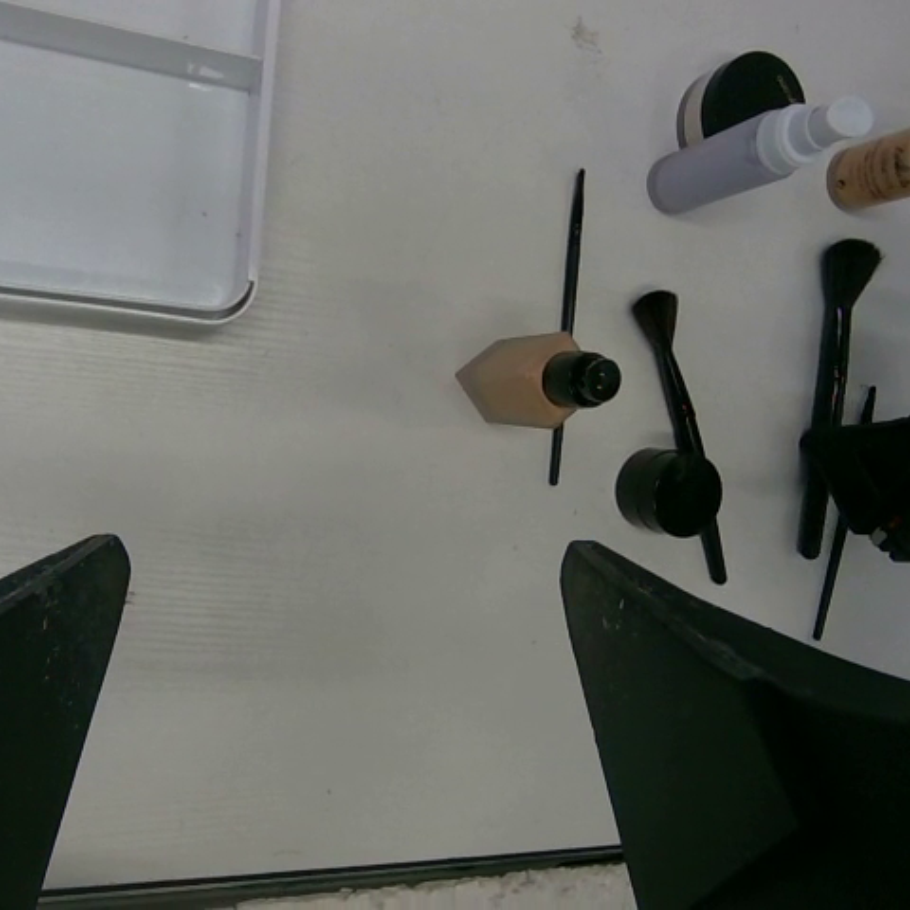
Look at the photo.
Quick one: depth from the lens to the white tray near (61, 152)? It's 11.8 inches away.
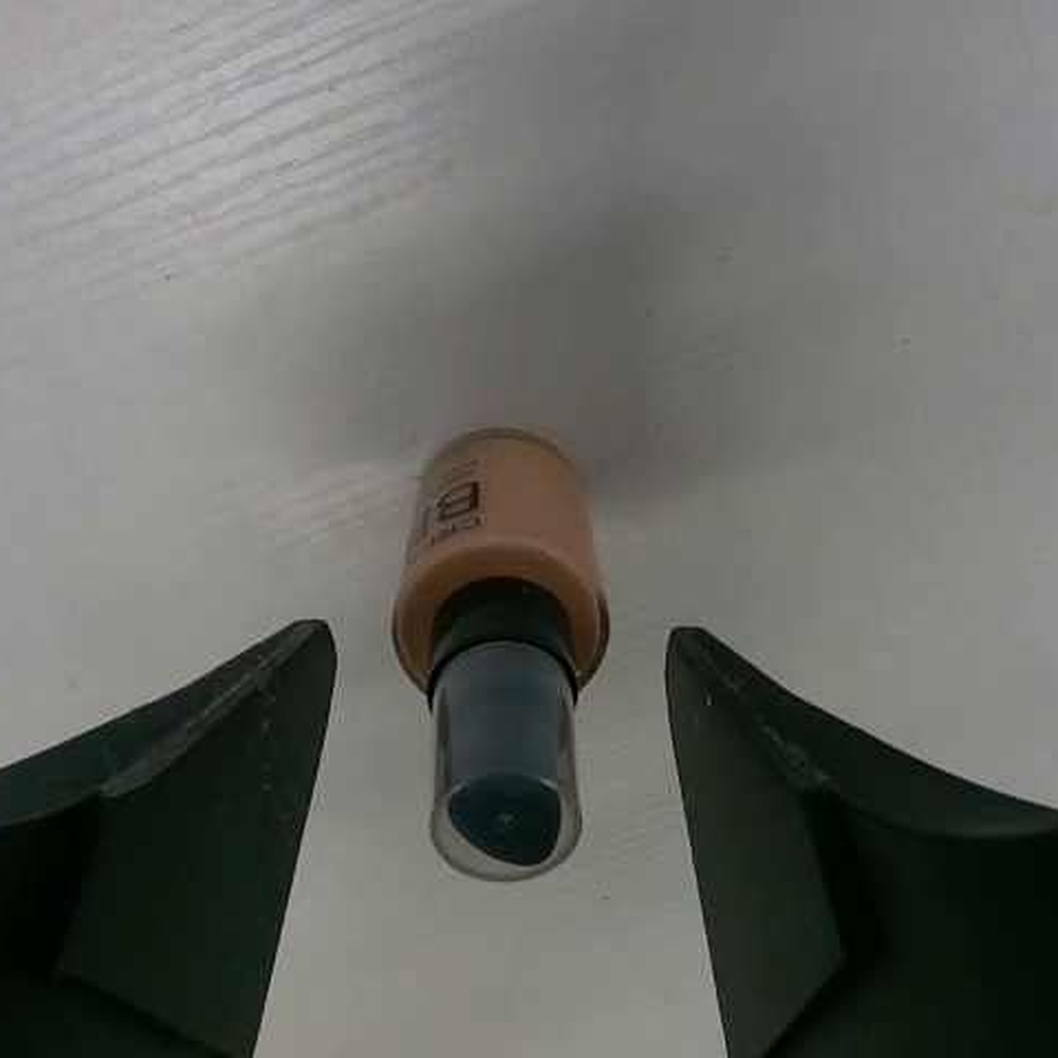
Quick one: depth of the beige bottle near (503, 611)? It's 5.0 inches away.
